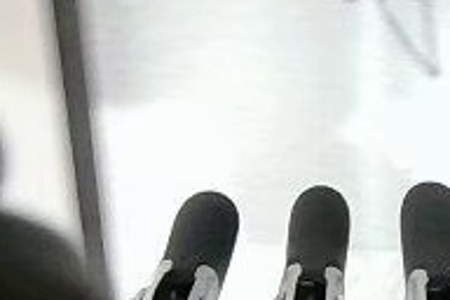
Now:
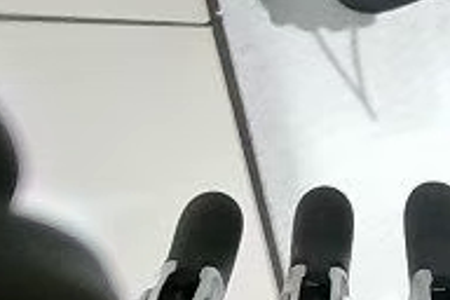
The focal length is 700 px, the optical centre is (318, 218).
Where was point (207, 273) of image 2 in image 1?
on the gripper
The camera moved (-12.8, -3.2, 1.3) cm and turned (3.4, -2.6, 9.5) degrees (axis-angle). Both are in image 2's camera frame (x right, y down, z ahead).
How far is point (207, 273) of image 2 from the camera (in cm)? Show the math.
Same point in image 1: it moves with the camera, so can't triangulate
Depth by eye: about 12.0 cm
